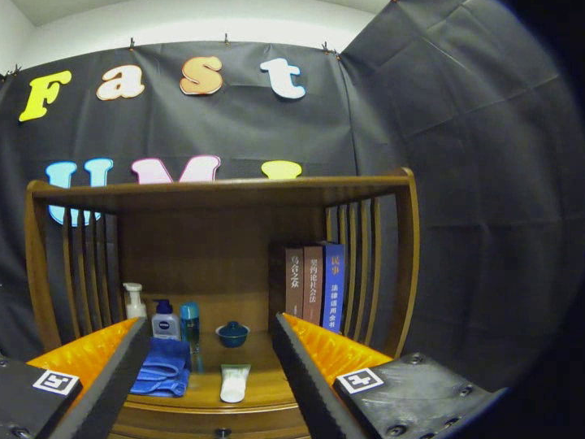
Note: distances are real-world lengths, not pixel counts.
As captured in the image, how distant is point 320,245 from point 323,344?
43.6 cm

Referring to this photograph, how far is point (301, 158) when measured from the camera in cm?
102.2

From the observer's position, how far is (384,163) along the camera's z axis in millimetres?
1073

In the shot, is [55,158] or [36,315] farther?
[55,158]

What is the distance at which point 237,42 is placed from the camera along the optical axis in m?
1.012

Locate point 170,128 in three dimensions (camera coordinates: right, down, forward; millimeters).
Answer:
(-449, -408, 884)

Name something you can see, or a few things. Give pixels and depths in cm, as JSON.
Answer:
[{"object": "blue-capped bottle", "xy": [165, 320], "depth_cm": 49.2}, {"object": "small blue lidded bowl", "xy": [231, 334], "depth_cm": 52.2}, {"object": "wooden cabinet", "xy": [218, 231], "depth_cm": 63.9}, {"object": "folded blue cloth", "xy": [163, 369], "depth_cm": 33.0}, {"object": "white tube", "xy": [234, 383], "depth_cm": 36.6}, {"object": "pump bottle", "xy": [132, 302], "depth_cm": 45.9}]

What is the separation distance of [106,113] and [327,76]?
103.3 cm

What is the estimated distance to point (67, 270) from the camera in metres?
0.323

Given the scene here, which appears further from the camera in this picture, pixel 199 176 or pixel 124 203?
pixel 199 176

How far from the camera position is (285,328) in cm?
12.9

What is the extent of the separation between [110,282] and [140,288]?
0.140 metres

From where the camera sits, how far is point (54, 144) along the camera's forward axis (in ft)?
2.436

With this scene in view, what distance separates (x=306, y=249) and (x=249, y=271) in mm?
207

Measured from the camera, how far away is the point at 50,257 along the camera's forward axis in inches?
26.94

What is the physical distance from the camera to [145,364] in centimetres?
32.1

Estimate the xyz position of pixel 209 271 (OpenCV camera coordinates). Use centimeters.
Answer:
(-20.1, 14.9, 62.6)

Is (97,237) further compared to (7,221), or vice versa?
(7,221)
